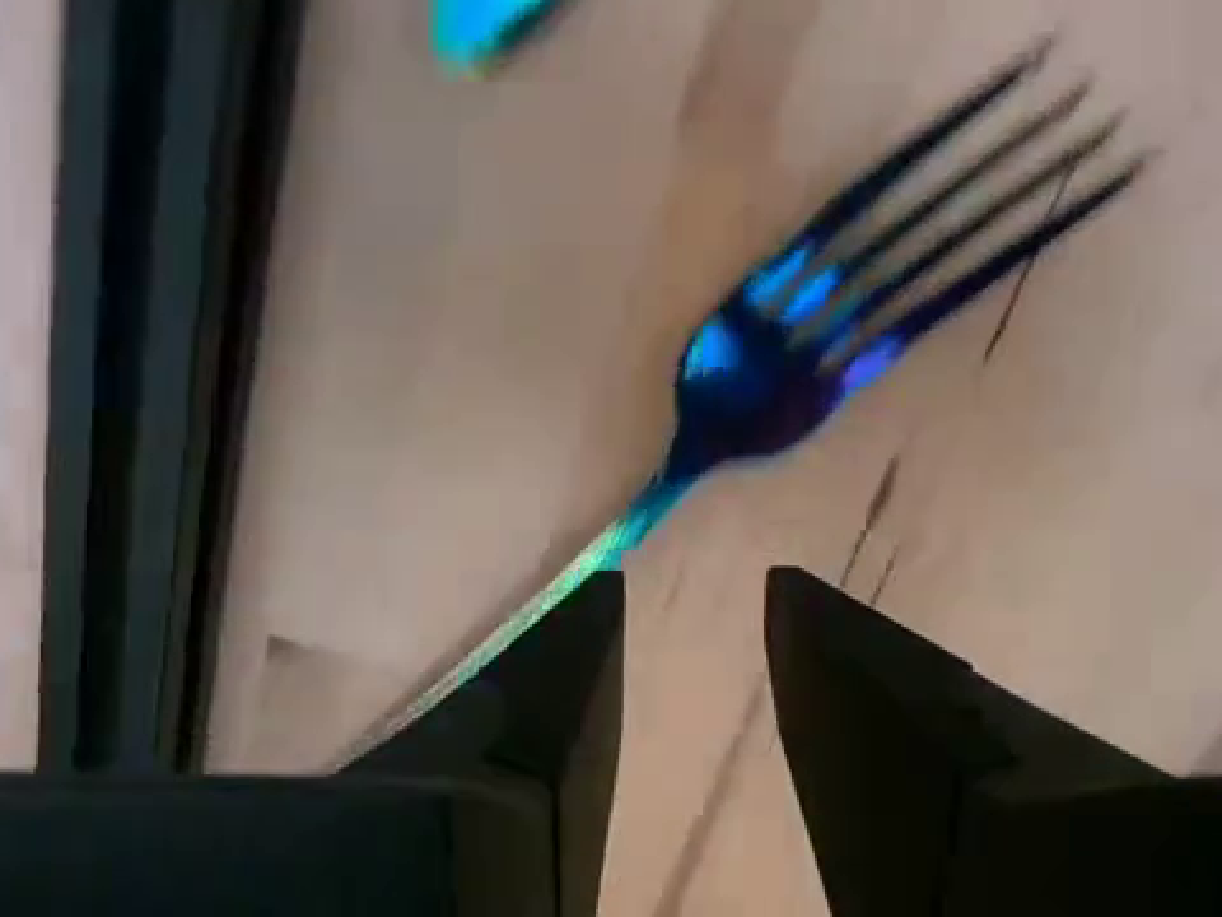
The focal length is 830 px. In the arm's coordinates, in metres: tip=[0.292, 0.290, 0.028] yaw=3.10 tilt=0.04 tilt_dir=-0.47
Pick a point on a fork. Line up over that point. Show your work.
Fork: at (793, 342)
Spot straight below the gripper: (696, 524)
Error right in the picture ≈ 0.014 m
Error up in the picture ≈ 0.031 m
Picture right, in the arm's axes = (cos(yaw), sin(yaw)) = (cos(3.10), sin(3.10)) = (-0.999, 0.042)
Picture up, in the arm's axes = (-sin(yaw), cos(yaw)) = (-0.042, -0.999)
Move = error right × picture right + error up × picture up = 0.014 × (-0.999, 0.042) + 0.031 × (-0.042, -0.999) = (-0.015, -0.030) m
Target = tip + move = (0.292, 0.290) + (-0.015, -0.030) = (0.277, 0.260) m
Length of the move = √((-0.015)² + (-0.030)²) = 0.034 m
Lined up before moving (within 0.02 m)? 0.034 ≥ 0.02, so no
